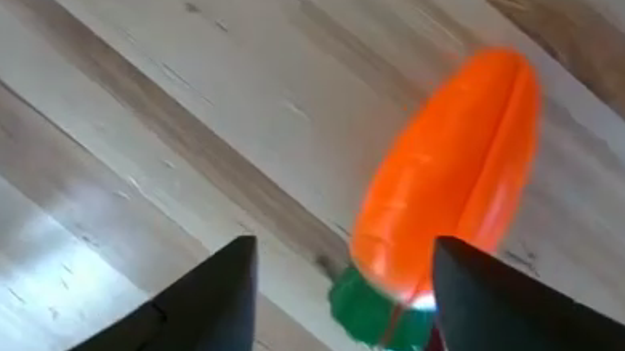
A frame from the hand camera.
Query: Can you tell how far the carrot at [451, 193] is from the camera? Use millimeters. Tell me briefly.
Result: Approximately 126 mm.
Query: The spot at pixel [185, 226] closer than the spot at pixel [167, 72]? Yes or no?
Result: No.
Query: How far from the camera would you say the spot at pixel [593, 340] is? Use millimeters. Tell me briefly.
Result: I'd say 65 mm.
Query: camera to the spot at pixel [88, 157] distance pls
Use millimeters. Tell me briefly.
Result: I'd say 204 mm.
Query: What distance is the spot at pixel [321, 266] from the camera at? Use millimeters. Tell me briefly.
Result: Looks like 192 mm.
